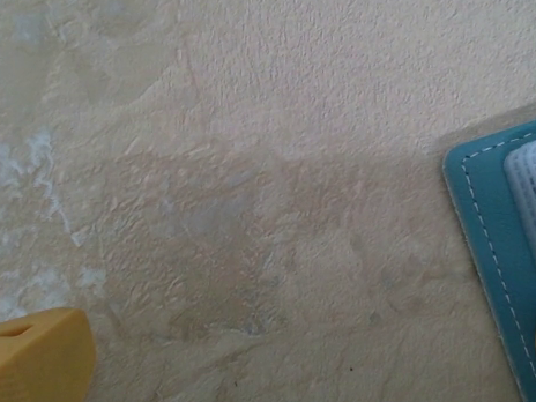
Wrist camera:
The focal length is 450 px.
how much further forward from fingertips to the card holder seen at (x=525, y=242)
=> ~0.7 cm
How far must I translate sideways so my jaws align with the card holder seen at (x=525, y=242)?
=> 4.4 cm to the right
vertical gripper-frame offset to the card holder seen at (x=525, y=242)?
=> 1.6 cm up
